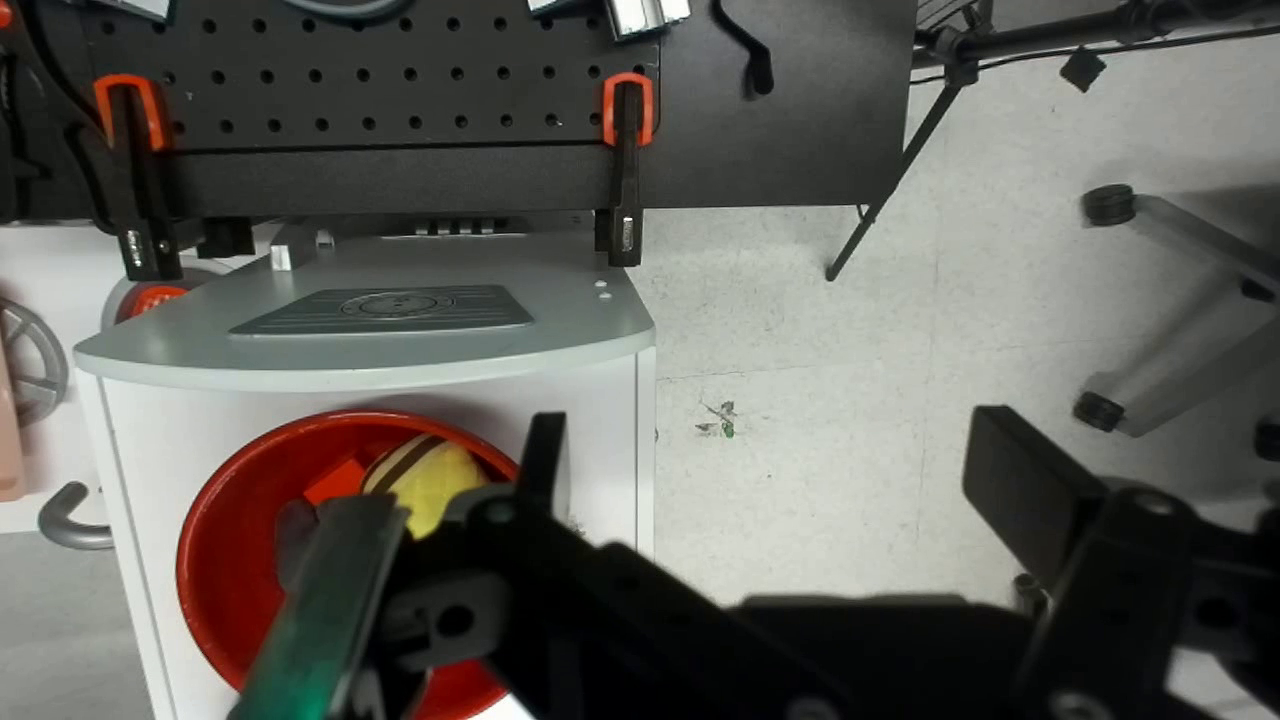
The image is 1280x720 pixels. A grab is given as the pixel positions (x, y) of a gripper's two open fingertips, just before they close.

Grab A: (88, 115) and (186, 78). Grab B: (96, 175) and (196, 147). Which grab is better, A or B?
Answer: B

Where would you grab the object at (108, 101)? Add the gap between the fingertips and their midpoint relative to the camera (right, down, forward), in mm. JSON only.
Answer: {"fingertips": [[89, 216], [210, 163]], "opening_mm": 73, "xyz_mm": [-268, -93, 403]}

